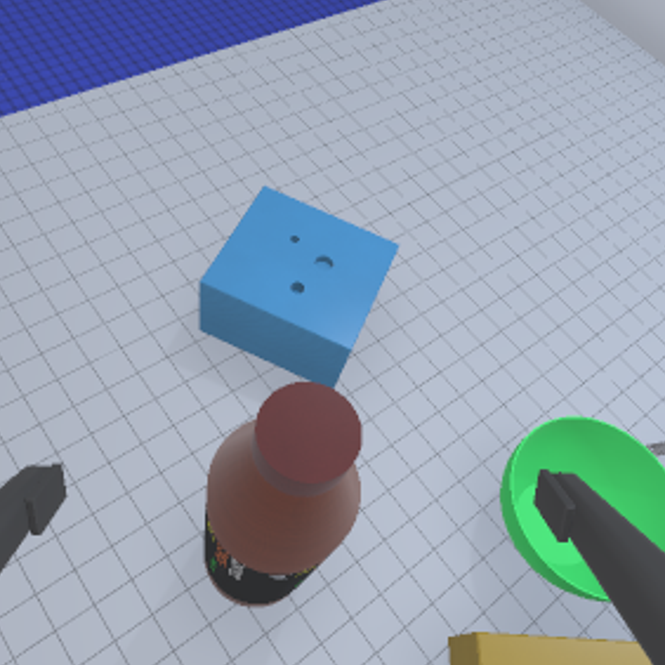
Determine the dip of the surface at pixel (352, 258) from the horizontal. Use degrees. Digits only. 0
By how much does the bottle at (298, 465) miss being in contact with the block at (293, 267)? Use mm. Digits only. 79
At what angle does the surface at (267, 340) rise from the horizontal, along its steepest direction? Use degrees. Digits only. 90
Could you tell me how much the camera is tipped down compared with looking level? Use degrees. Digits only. 56
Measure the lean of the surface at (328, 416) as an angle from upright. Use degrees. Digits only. 90
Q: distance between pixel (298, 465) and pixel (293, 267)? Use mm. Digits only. 199
